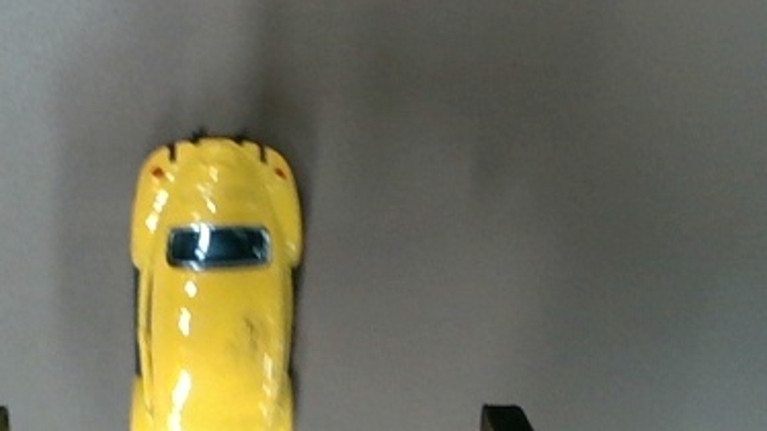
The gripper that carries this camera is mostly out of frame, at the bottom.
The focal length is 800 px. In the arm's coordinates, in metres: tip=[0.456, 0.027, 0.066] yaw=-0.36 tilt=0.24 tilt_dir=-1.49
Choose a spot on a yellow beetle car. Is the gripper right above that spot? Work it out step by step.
Yellow beetle car: pixel (216, 214)
Spot straight below the gripper: (240, 322)
Offset right in the image ≈ -0.004 m
Offset up in the image ≈ 0.027 m
Image right, in the arm's axes = (cos(yaw), sin(yaw)) = (cos(-0.36), sin(-0.36)) = (0.936, -0.352)
Image up, in the arm's axes = (-sin(yaw), cos(yaw)) = (0.352, 0.936)
Move = offset right × image right + offset up × image up = -0.004 × (0.936, -0.352) + 0.027 × (0.352, 0.936) = (0.006, 0.027) m
Goal = tip + move = (0.456, 0.027) + (0.006, 0.027) = (0.462, 0.054) m
Distance to move = √(0.006² + 0.027²) = 0.028 m
Lined up (within 0.02 m)? 0.028 ≥ 0.02, so no
